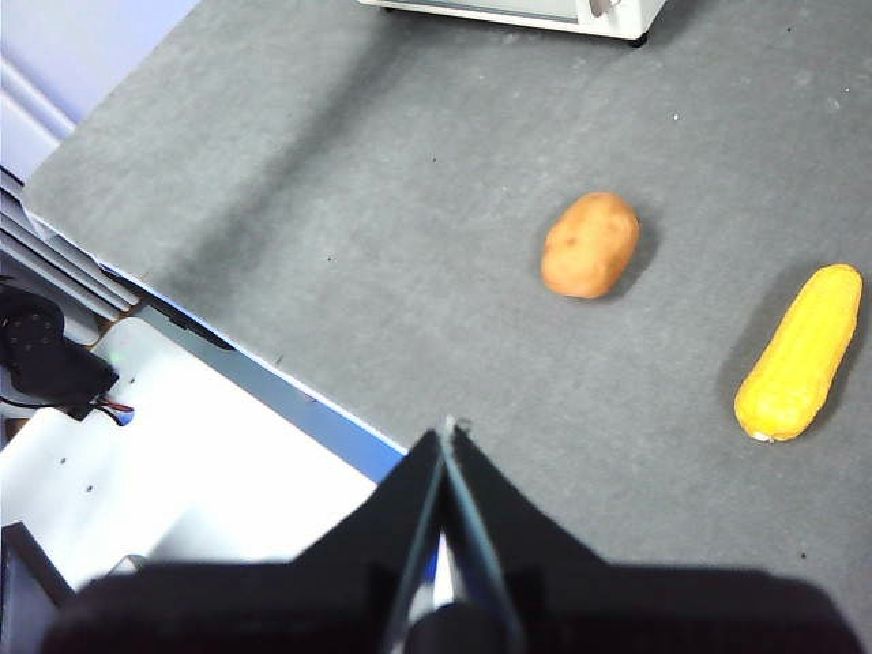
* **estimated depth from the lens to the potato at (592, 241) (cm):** 44.2
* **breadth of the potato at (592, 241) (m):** 0.060
